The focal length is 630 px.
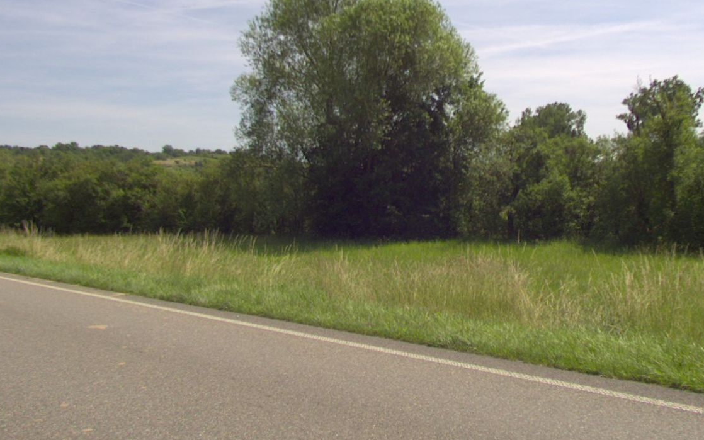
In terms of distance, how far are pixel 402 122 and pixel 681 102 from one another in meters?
13.7

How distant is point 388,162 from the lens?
104 ft

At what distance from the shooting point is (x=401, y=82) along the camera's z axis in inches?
1305

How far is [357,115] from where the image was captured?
3056cm

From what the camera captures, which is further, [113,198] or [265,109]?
[113,198]

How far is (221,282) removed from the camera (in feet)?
40.2

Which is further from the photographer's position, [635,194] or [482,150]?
[482,150]

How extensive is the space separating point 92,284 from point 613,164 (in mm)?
23810

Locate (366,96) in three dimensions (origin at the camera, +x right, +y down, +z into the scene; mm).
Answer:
(729, -5633, 29229)

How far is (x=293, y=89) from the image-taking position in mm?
38341

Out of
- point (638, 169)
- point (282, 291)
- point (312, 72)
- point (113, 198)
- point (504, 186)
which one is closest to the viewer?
point (282, 291)

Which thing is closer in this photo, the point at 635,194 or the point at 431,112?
the point at 635,194

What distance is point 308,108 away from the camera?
124 feet

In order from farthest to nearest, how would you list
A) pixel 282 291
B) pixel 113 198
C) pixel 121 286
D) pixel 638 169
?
pixel 113 198, pixel 638 169, pixel 121 286, pixel 282 291

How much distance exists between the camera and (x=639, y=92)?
2620 centimetres

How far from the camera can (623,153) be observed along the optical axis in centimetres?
2693

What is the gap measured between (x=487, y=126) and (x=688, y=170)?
476 inches

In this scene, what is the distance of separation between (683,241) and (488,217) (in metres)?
9.90

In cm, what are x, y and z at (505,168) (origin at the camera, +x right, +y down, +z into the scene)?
(736, -239, 2965)

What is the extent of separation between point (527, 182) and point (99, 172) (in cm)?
3458

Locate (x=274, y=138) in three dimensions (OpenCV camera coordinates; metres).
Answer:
(-4.53, -4.65, 37.09)

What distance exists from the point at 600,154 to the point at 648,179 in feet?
13.3

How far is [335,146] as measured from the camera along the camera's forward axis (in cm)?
3464
